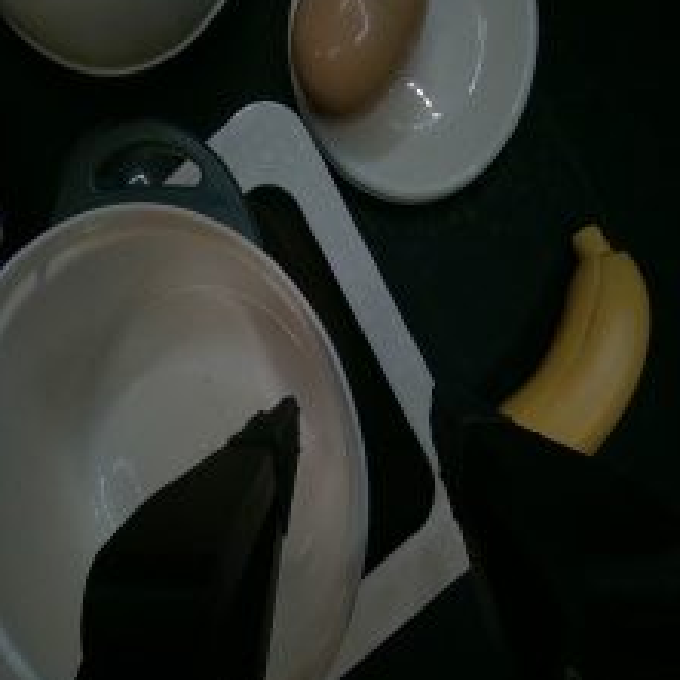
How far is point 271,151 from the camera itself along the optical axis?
0.648ft

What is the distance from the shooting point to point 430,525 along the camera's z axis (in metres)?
0.196

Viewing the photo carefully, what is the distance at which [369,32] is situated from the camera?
0.175 meters

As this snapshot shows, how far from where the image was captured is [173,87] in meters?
0.214

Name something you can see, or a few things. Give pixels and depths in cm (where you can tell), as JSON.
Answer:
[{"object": "brown egg", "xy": [362, 29], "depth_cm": 17.5}, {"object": "banana", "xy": [586, 350]}, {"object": "white pot", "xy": [133, 427]}]

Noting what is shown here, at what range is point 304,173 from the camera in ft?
0.651

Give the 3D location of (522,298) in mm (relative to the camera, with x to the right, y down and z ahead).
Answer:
(78, -13, 207)

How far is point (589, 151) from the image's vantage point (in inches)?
8.13

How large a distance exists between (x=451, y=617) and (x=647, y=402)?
0.111 metres

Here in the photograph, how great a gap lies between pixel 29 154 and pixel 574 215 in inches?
9.50

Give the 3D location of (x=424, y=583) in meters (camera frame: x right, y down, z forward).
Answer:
(0.035, 0.075, 0.196)

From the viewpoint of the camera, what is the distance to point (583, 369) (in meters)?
0.184

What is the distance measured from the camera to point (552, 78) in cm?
20.7

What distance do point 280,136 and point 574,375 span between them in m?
0.137
